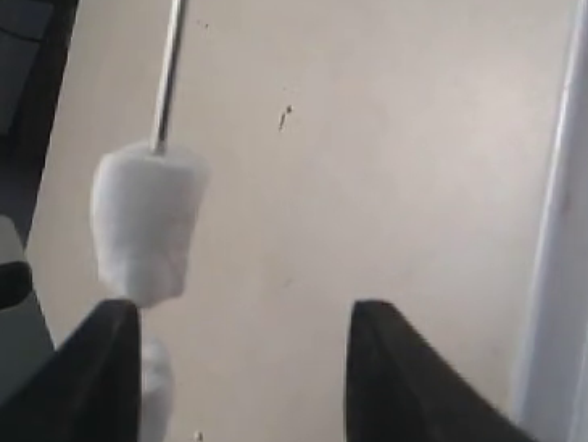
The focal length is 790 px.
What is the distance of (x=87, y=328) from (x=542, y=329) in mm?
160

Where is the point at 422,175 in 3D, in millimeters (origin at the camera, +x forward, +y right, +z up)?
(294, 47, 17)

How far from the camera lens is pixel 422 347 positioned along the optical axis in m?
0.102

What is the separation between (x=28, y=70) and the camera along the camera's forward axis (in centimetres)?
186.0

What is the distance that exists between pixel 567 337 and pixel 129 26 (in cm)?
53.9

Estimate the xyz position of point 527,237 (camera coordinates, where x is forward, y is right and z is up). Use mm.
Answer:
(247, 70, -5)

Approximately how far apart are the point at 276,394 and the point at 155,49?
1.071ft

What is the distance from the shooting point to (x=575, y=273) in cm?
22.6

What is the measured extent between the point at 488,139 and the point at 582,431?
0.306ft

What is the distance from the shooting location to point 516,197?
253 millimetres

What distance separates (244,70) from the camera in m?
0.447

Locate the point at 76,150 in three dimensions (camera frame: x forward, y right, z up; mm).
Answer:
(800, -223, 71)

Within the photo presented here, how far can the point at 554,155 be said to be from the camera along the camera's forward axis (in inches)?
9.03

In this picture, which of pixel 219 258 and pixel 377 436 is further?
pixel 219 258

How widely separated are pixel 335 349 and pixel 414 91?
110 millimetres

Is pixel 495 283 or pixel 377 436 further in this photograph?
pixel 495 283

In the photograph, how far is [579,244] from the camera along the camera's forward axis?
0.226 metres

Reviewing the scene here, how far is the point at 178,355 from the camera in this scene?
0.486 m

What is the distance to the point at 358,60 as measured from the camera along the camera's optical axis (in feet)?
1.120

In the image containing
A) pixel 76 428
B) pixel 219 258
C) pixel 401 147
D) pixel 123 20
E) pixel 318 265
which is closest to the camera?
pixel 76 428

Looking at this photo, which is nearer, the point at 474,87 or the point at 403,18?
the point at 474,87

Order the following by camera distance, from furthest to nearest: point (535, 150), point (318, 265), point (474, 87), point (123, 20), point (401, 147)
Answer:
point (123, 20) > point (318, 265) > point (401, 147) > point (474, 87) > point (535, 150)

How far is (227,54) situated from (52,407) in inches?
15.92
